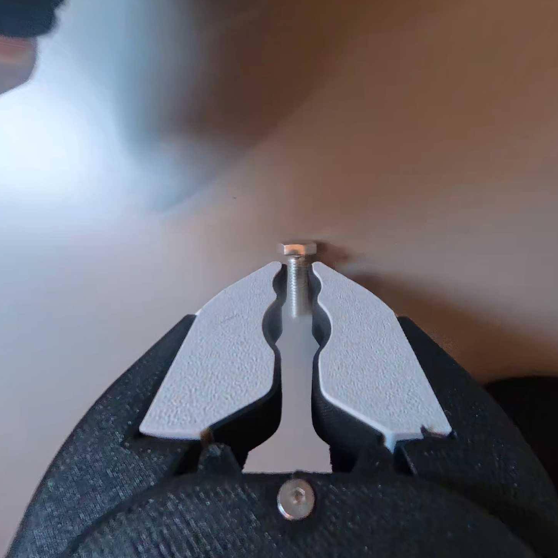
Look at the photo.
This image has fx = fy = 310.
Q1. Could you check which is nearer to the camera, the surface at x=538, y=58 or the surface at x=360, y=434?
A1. The surface at x=360, y=434

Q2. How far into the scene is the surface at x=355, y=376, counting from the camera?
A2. About 0.074 m

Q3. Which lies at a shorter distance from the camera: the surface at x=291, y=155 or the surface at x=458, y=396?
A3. The surface at x=458, y=396

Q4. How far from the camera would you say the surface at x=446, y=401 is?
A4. About 0.067 m

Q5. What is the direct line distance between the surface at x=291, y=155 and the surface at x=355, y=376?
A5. About 0.116 m

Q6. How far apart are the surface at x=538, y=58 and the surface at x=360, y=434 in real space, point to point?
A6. About 0.168 m

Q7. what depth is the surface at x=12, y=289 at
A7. About 0.199 m

